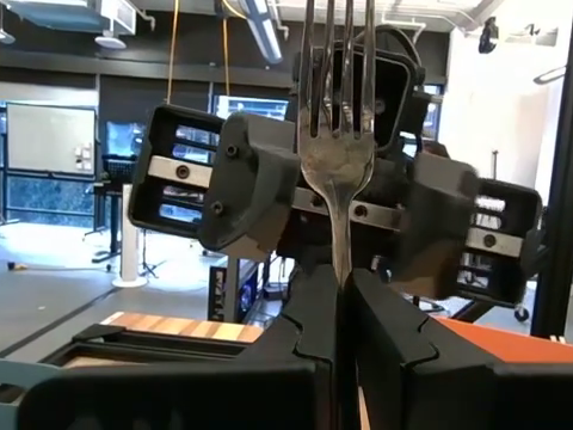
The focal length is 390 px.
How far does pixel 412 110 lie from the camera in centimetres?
19.8

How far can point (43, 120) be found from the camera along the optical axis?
449.9 cm

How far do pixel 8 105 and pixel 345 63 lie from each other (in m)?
5.475

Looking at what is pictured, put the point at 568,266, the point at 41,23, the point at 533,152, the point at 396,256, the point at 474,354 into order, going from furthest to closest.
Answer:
the point at 41,23 > the point at 533,152 > the point at 568,266 > the point at 396,256 > the point at 474,354

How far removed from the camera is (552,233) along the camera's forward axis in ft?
1.702

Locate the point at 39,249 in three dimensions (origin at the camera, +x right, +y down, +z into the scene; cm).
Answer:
(-241.9, 33.6, 391.2)

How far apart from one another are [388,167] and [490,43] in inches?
186.71

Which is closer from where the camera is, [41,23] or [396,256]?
[396,256]

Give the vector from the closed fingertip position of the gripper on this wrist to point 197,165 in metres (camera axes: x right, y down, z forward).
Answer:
(-0.058, -0.044, 0.077)

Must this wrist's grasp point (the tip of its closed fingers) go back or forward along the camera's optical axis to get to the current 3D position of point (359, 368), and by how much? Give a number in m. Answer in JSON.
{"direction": "back", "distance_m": 0.021}

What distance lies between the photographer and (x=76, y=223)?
4592mm

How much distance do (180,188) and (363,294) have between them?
4.88 inches

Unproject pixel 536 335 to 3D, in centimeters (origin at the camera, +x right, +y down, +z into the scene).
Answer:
(36.6, 17.6, 53.9)

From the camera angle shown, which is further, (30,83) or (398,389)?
(30,83)

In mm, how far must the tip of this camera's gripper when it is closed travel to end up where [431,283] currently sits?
82

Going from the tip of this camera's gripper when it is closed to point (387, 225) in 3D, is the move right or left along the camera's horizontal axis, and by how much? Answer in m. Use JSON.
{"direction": "right", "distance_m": 0.030}

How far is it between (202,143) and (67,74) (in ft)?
16.936

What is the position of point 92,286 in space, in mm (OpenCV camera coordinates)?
(-1576, 580, 3223)

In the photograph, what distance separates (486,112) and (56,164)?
4.859m

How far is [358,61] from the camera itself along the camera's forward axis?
0.384 feet

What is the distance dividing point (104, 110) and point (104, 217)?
1.223 m

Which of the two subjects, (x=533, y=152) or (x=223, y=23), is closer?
(x=533, y=152)

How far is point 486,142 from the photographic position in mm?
4119

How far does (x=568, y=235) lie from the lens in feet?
1.677

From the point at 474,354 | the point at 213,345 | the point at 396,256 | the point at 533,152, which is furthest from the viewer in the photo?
the point at 533,152

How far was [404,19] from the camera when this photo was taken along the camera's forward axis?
4.258 m

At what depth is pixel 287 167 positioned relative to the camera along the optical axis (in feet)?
0.514
